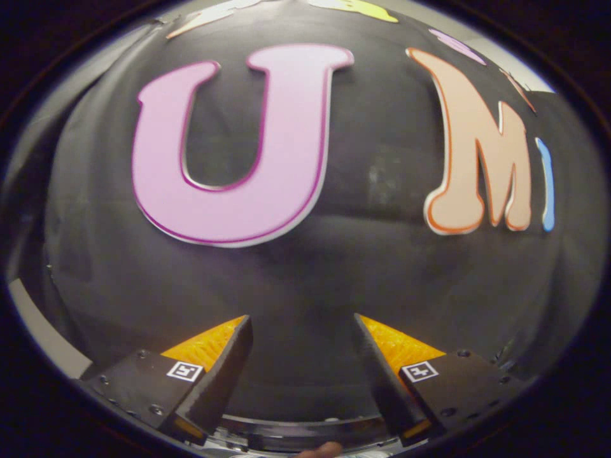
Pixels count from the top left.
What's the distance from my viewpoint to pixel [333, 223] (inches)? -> 8.2 inches.
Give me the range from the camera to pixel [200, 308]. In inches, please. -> 9.5 inches.
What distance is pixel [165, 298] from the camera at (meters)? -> 0.243 meters.
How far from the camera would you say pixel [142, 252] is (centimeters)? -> 23.1 centimeters.
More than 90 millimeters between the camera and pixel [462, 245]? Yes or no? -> Yes.
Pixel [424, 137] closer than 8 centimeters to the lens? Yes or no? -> No.
